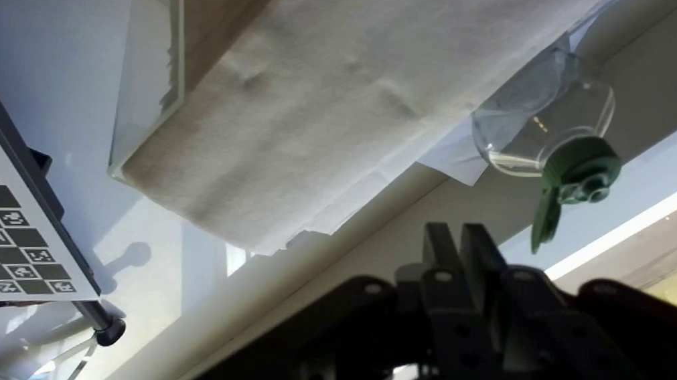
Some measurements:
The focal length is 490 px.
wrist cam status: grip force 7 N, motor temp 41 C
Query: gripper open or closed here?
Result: closed or nearly closed
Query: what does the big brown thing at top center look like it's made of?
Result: brown paper
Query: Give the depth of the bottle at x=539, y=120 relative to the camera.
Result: About 21.8 cm
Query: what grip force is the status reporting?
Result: 7 N
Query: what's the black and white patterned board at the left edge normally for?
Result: It's normally used for calibrating cameras or tracking position.
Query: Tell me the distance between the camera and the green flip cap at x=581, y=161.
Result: About 19.6 cm
